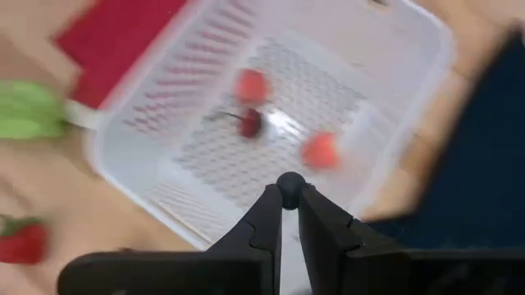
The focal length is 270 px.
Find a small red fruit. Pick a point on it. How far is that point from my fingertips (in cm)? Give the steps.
Where the fingertips would meet: pixel (289, 194), depth ~ 10.9 cm
Small red fruit: pixel (25, 234), depth ~ 20.1 cm
Forward = object depth - fingertip depth = 20.1 - 10.9 = 9.2 cm
Right of the fingertips ~ -19.2 cm
Down from the fingertips ~ 4.7 cm
Straight-line distance = sqrt(forward**2 + right**2 + down**2) = sqrt(9.2**2 + (-19.2)**2 + 4.7**2) = 21.8 cm
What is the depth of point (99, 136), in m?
0.234
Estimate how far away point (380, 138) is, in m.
0.240
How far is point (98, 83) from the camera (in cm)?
23.7
